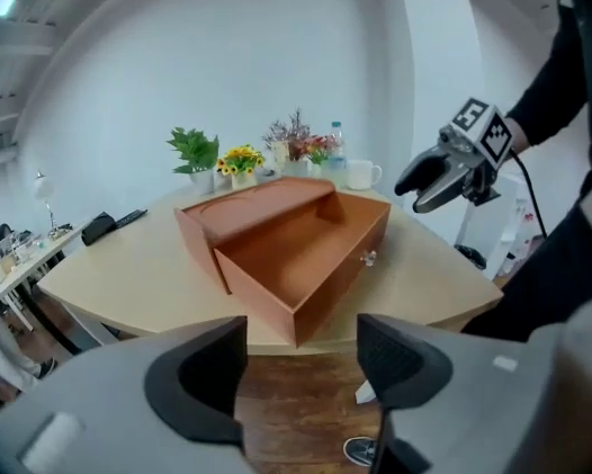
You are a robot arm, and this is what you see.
Q: distance between point (456,253) and the box located at (281,249)? No need to be exact. Write numbers in words.
Answer:
twelve inches
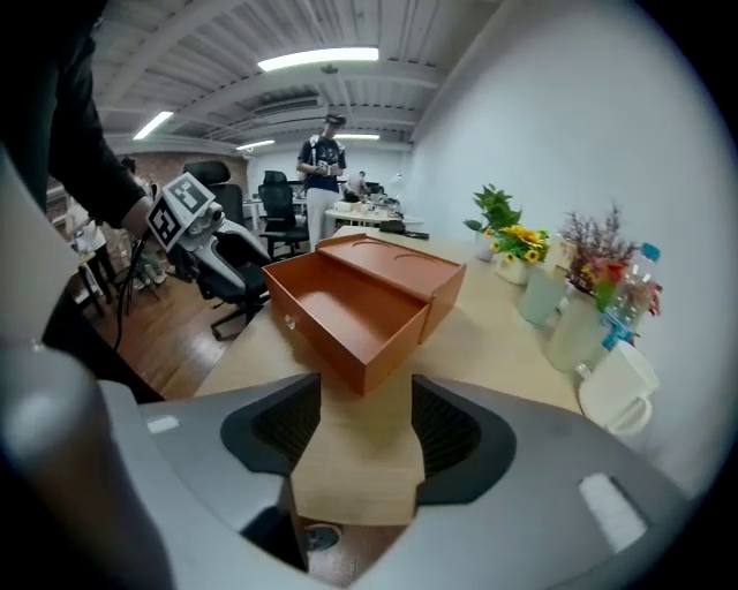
Q: distance between point (491,377) and point (497,272)? No need to be exact. Write numbers in words.
Answer:
seventeen inches
